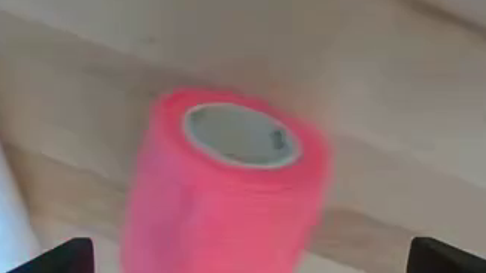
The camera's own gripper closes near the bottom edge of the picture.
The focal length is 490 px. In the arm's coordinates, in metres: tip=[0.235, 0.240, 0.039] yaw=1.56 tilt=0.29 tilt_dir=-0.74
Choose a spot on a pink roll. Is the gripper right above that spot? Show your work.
Pink roll: pixel (221, 206)
Spot straight below the gripper: (270, 248)
Offset right in the image ~ -0.011 m
Offset up in the image ~ 0.013 m
Image right, in the arm's axes = (cos(yaw), sin(yaw)) = (cos(1.56), sin(1.56)) = (0.011, 1.000)
Image up, in the arm's axes = (-sin(yaw), cos(yaw)) = (-1.000, 0.011)
Move = offset right * image right + offset up * image up = -0.011 * (0.011, 1.000) + 0.013 * (-1.000, 0.011) = (-0.013, -0.011) m
Target = tip + move = (0.235, 0.240) + (-0.013, -0.011) = (0.222, 0.229) m
Distance to move = sqrt((-0.013)**2 + (-0.011)**2) = 0.017 m
Lined up (within 0.02 m)? 0.017 < 0.02, so yes
